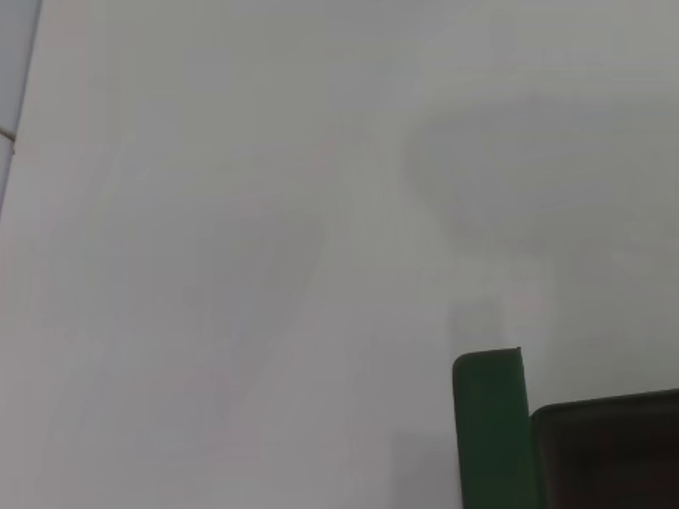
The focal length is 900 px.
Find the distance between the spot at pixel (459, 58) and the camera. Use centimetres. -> 34.3
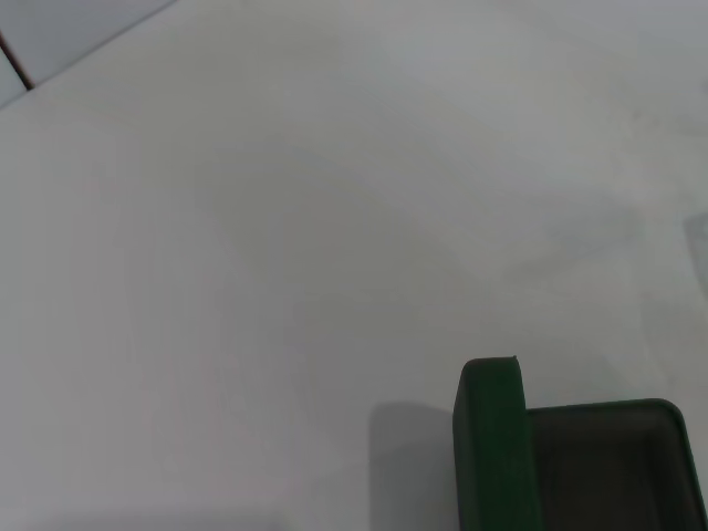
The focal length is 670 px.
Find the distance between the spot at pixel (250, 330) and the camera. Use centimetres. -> 29.7
